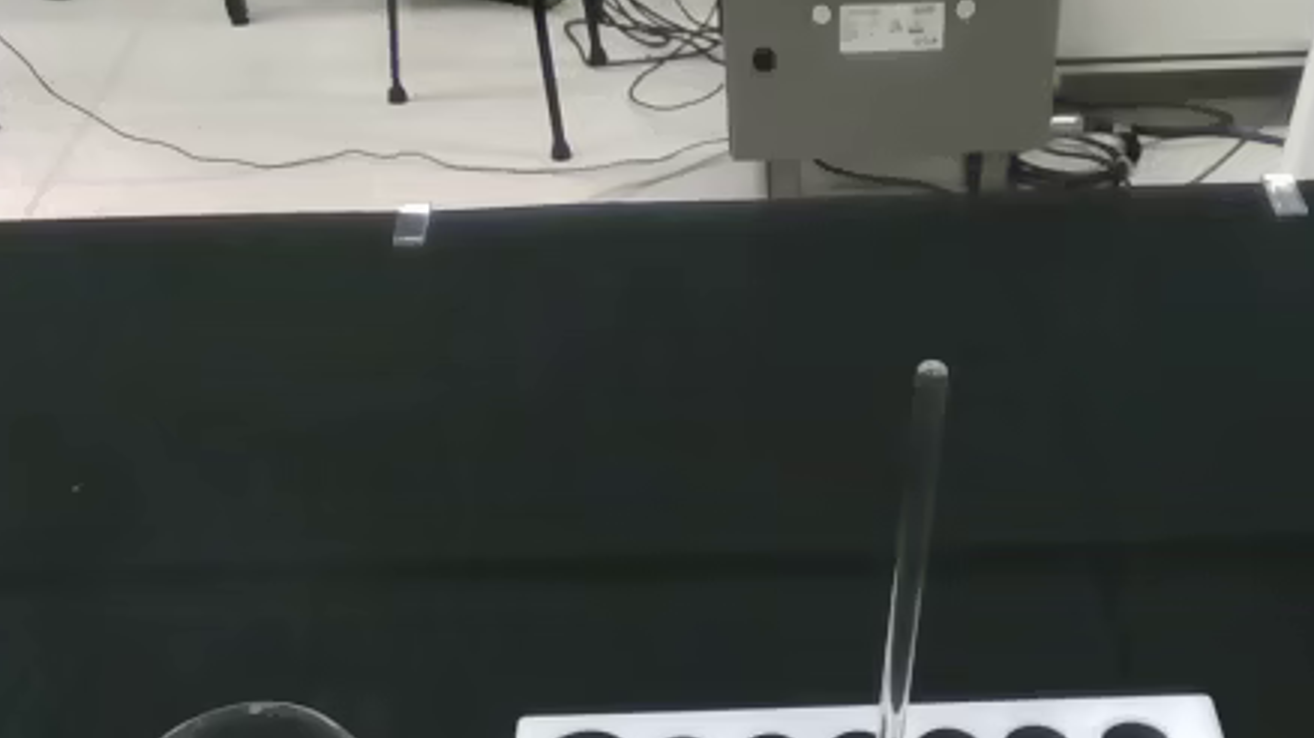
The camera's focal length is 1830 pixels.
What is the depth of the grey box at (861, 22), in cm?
240.2
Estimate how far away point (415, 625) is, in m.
0.78
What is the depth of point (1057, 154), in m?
2.81
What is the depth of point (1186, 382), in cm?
91.1
